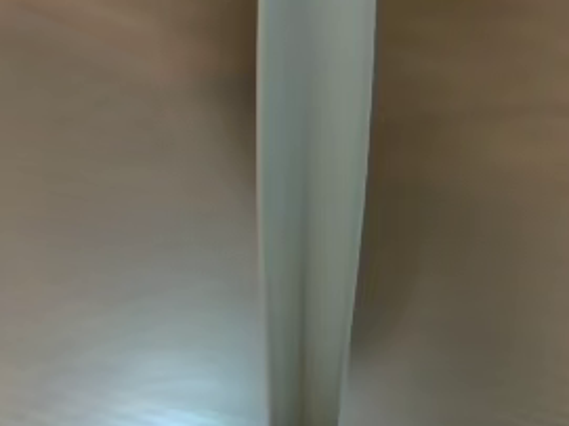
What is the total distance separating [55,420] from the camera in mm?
236

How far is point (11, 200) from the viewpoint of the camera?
234 mm

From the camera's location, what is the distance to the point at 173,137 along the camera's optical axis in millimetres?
235

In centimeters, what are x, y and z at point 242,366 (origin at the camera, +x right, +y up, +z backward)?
(-1.5, -5.4, -23.7)

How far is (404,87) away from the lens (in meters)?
0.237

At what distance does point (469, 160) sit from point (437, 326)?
5.9cm

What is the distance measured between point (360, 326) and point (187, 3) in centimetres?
12.5

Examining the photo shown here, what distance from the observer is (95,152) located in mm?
235

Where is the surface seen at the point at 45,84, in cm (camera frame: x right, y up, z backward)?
(-8.1, 4.3, -23.4)

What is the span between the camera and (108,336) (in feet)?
0.775

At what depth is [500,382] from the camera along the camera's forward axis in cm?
24.0

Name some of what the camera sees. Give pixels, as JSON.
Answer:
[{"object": "white spoon", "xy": [318, 126]}]

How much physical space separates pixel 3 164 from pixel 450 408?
0.177m

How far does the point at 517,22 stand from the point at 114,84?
140 mm

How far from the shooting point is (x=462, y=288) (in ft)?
0.784
